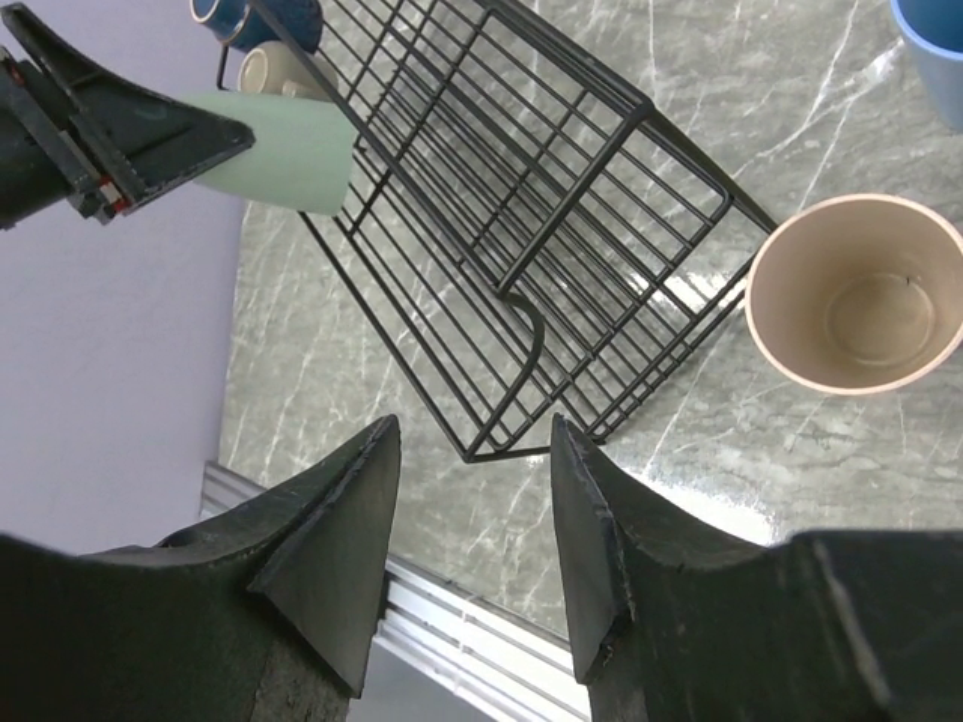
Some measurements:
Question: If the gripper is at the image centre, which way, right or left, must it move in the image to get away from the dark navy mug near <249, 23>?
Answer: Right.

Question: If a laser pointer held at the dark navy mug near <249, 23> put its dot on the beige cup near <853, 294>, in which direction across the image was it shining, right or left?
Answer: Right.

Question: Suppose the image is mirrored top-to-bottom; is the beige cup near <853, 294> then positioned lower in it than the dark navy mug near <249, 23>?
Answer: No.

